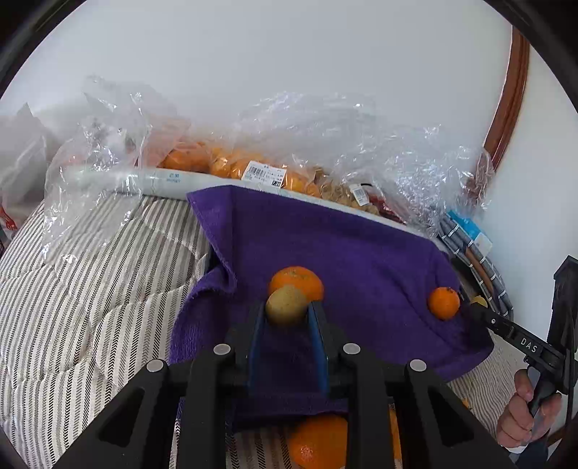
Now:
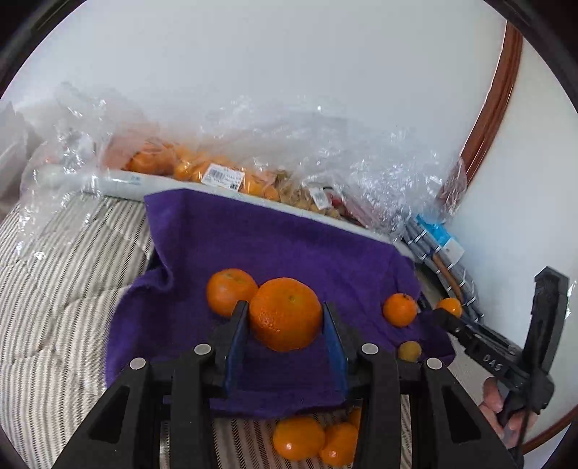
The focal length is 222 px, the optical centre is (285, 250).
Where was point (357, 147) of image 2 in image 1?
[391, 143]
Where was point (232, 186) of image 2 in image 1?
[274, 183]
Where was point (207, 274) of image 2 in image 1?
[264, 273]
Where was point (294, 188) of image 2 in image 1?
[334, 185]
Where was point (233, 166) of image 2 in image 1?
[272, 164]
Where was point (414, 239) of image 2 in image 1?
[448, 234]
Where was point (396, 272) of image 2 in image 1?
[436, 267]
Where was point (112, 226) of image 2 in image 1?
[151, 225]
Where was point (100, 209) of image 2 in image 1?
[136, 208]
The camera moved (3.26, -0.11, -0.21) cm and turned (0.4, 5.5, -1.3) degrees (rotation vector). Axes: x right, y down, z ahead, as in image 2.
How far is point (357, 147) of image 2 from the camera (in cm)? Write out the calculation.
Same point in image 1: (391, 143)
Lens distortion: too large to triangulate
Estimated depth ≈ 35.6 cm
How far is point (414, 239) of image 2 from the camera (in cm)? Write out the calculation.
Same point in image 1: (448, 234)
Lens distortion: too large to triangulate
Estimated depth ≈ 38.2 cm
